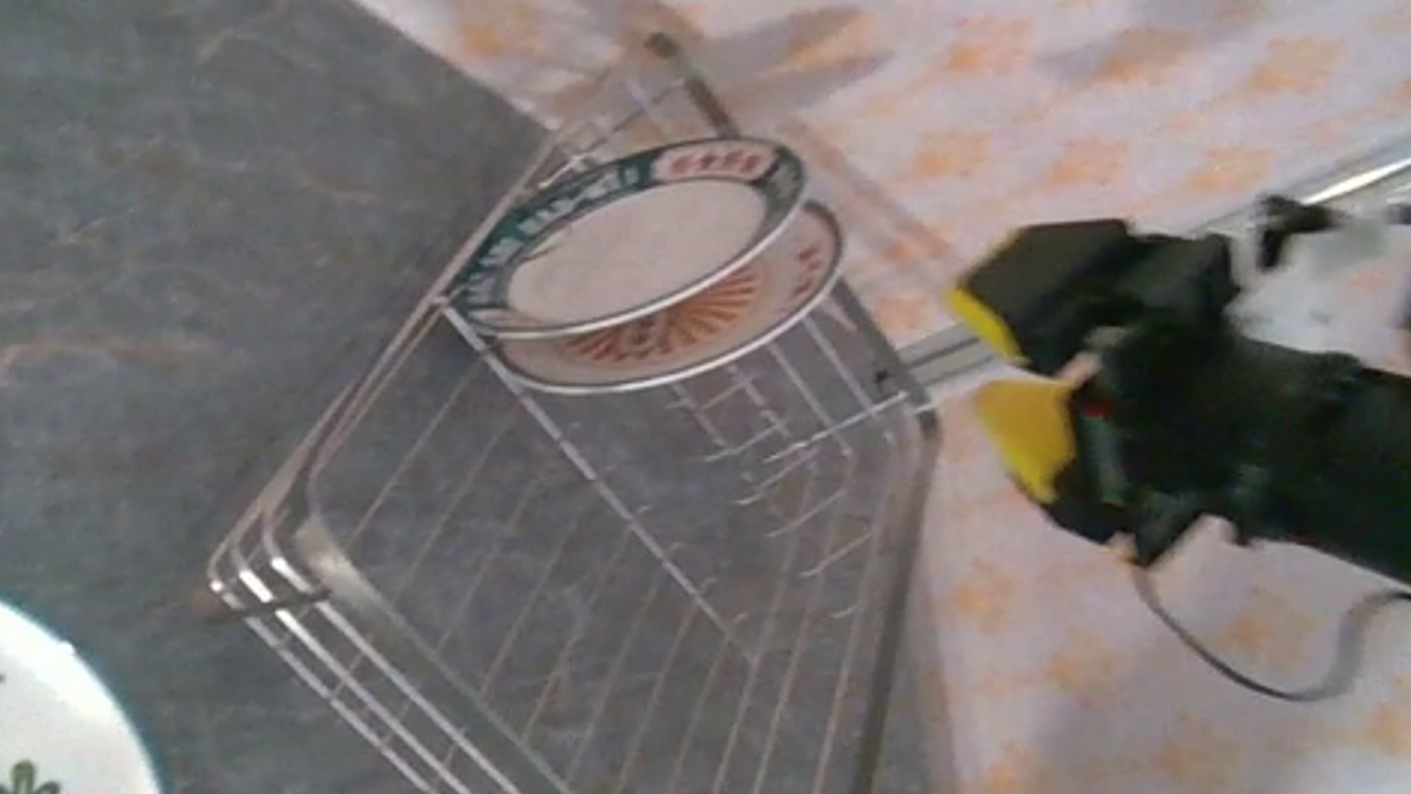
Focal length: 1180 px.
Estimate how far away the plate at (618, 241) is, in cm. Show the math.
True size: about 17.6 cm
Edge pixels: (455, 295), (804, 178)
Apparent size = sqrt((804 - 455)^2 + (295 - 178)^2) = 368 px
Distance from the camera = focal length * true size / apparent size = 1180 * 17.6 / 368 = 56.4 cm
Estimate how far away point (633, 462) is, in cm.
68.0
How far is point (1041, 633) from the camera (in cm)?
86.2
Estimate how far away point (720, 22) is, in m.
0.654
